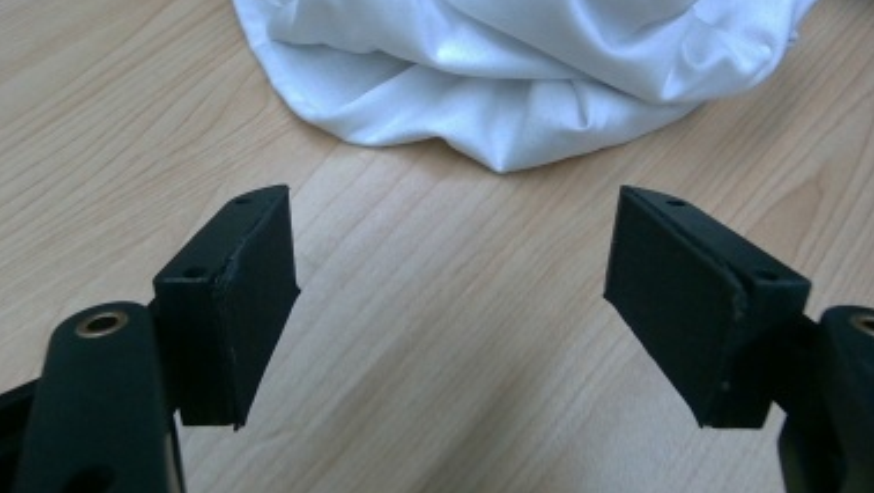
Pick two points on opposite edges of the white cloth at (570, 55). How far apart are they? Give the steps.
Actual size ≈ 17.0 cm
Edges: (257, 55), (780, 55)
Size in pixels = 780 − 257 = 523 px
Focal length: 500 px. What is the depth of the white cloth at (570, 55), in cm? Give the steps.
Distance from the camera = focal length × actual size ÷ size in pixels = 500 × 17.0 ÷ 523 = 16.3 cm
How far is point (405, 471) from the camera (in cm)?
11.9
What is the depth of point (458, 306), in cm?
13.9
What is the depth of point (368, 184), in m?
0.159
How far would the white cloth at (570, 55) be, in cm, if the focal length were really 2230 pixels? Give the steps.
Distance from the camera = focal length × actual size ÷ size in pixels = 2230 × 17.0 ÷ 523 = 72.5 cm
